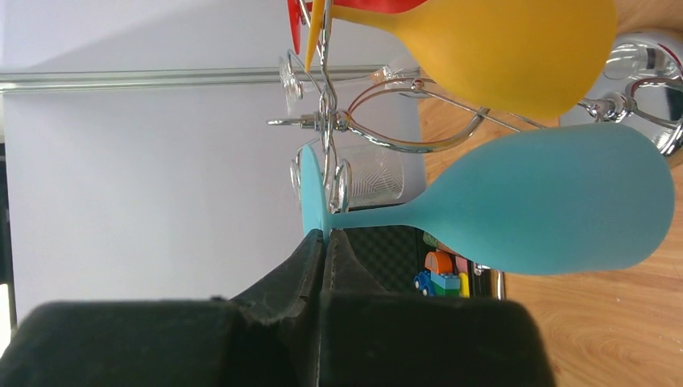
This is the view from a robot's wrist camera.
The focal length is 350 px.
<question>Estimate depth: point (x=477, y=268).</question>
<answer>approximately 60.0 cm</answer>
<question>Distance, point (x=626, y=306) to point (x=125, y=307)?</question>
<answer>approximately 49.6 cm</answer>
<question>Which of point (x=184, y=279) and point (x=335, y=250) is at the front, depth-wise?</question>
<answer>point (x=335, y=250)</answer>
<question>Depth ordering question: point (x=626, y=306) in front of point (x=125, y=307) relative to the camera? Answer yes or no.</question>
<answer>no</answer>
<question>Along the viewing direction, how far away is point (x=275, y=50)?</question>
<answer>approximately 74.8 cm</answer>
